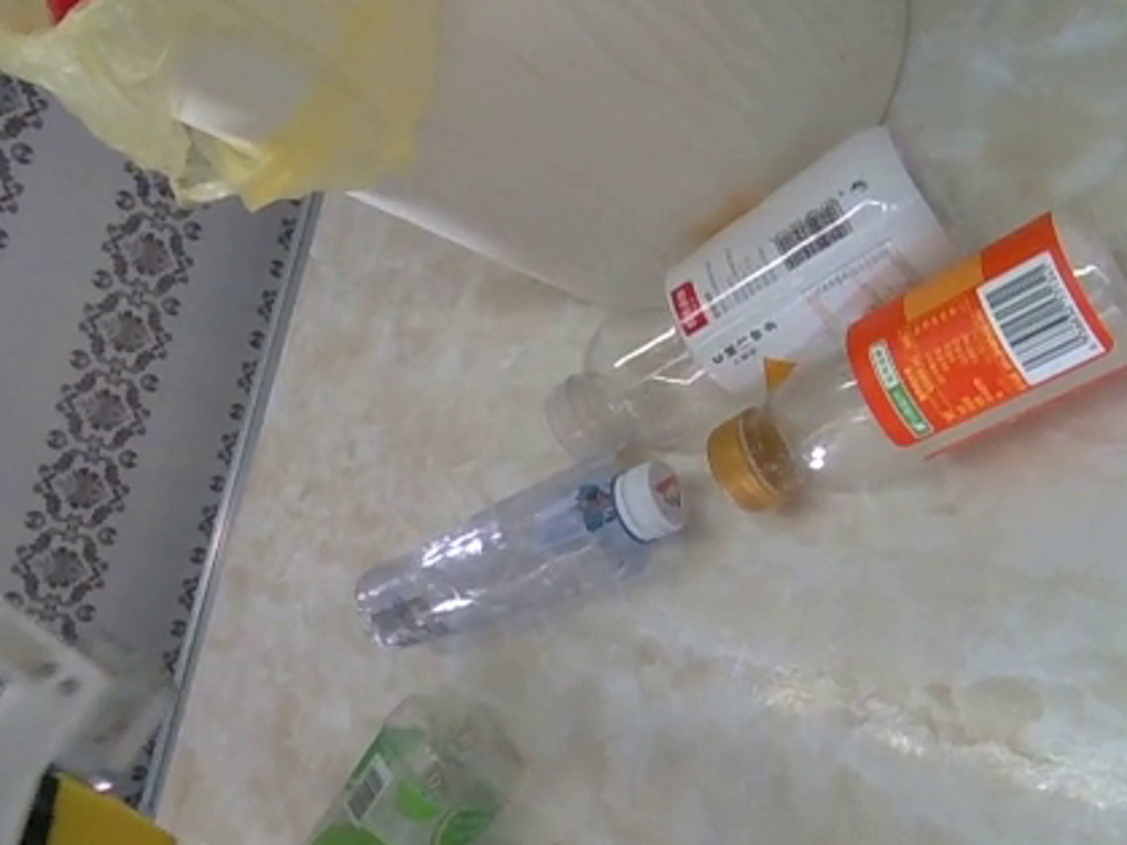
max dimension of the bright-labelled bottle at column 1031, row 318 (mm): 154
